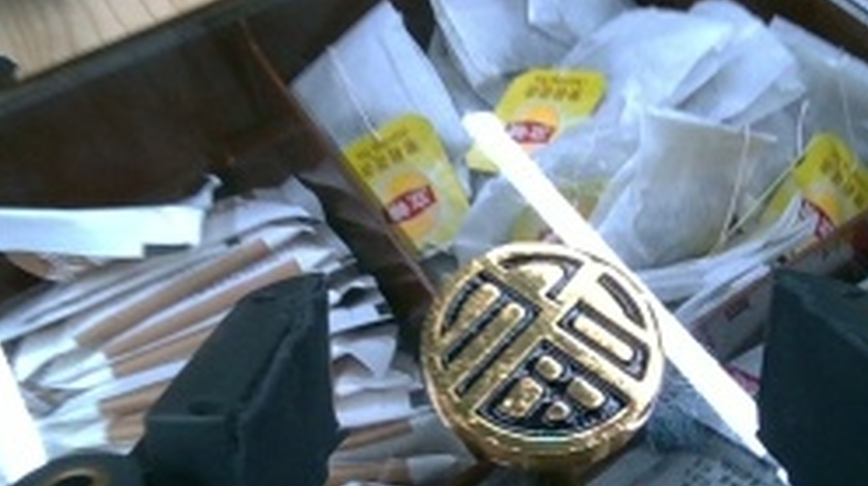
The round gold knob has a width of 0.029 meters.
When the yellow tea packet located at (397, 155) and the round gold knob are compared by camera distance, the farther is the yellow tea packet.
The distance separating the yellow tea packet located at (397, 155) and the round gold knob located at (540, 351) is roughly 0.101 meters.
